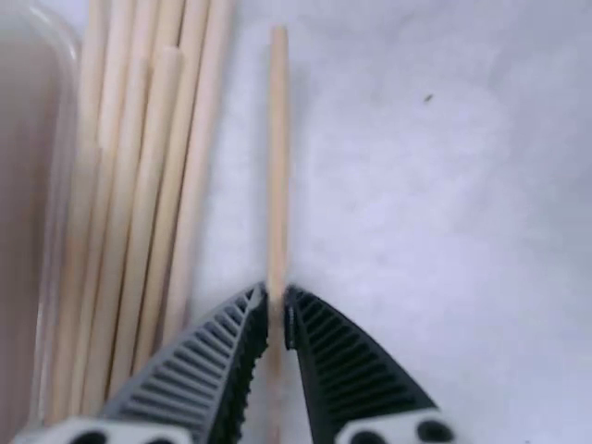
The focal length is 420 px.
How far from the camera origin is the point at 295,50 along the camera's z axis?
4.20 inches

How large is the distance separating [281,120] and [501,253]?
72 millimetres

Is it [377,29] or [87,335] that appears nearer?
[377,29]

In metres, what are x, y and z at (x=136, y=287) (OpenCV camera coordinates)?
(-0.049, 0.019, 0.128)

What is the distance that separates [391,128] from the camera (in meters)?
0.111

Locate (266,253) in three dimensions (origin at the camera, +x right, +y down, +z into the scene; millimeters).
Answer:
(-9, 9, 124)

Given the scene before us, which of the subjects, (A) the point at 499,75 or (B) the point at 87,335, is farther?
(B) the point at 87,335

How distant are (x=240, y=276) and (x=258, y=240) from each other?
0.013 meters

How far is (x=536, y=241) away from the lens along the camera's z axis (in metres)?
0.117

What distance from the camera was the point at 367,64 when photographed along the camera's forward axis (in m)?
0.107

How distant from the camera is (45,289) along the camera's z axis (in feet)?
0.424

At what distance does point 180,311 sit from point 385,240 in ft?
0.218

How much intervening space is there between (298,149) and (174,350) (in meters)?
0.060

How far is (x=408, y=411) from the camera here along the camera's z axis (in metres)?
0.082

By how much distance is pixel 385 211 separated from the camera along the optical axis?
0.388ft

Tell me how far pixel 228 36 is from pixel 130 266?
0.233 ft

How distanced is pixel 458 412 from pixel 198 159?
113mm

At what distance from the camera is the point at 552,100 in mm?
106

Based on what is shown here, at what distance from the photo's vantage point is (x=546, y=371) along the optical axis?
0.419 ft

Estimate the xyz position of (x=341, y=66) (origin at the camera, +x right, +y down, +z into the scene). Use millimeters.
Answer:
(12, -40, 108)
